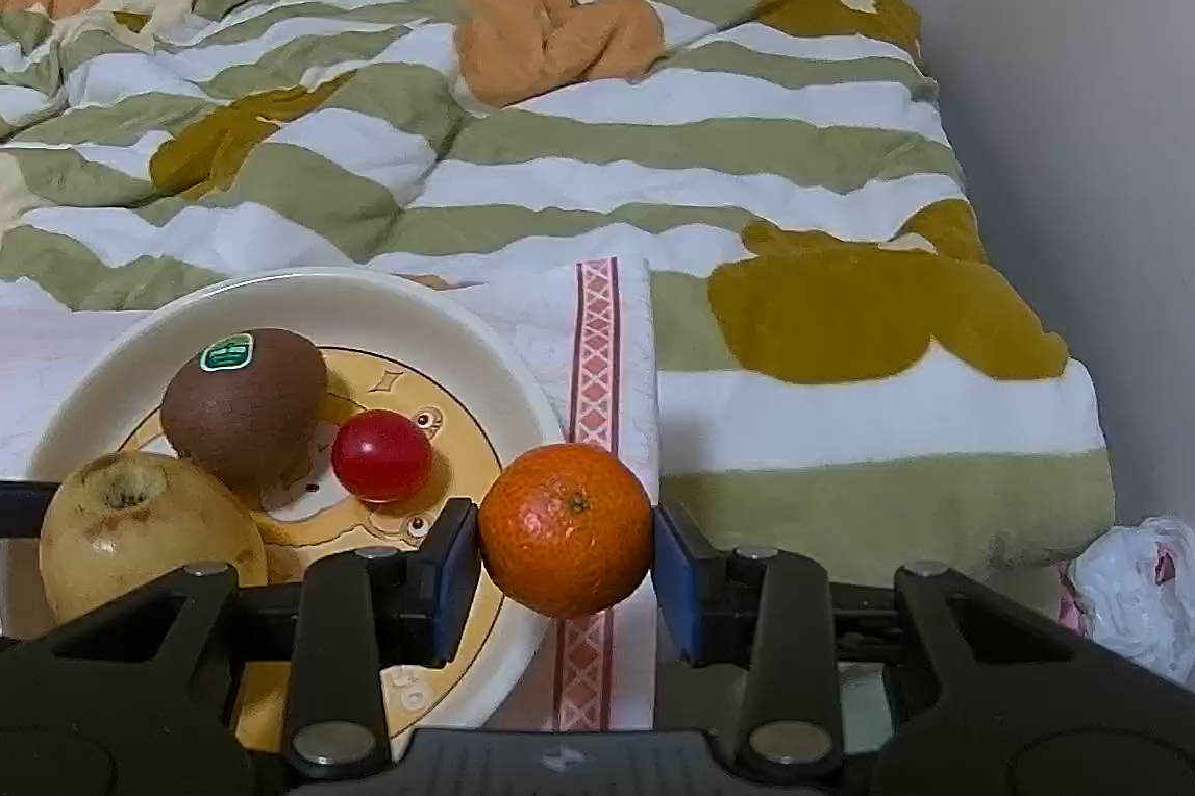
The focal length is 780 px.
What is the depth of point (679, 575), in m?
0.110
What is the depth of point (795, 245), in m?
0.565
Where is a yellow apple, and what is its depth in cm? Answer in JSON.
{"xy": [129, 518], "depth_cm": 18.6}
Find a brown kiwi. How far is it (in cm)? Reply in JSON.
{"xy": [239, 409], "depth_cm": 23.9}
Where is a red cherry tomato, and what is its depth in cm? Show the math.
Position in the image: (383, 462)
Endpoints: (331, 456), (432, 456)
Apparent size = 432 - 331 = 101 px
Real size: about 3.4 cm
Distance from the camera = focal length * real size / apparent size = 780 * 3.4 / 101 = 26.3 cm
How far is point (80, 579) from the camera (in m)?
0.176
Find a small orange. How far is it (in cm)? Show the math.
Position in the image: (563, 518)
Endpoints: (565, 444), (565, 617)
Apparent size = 617 - 444 = 173 px
Real size: about 3.1 cm
Distance from the camera = focal length * real size / apparent size = 780 * 3.1 / 173 = 14.0 cm
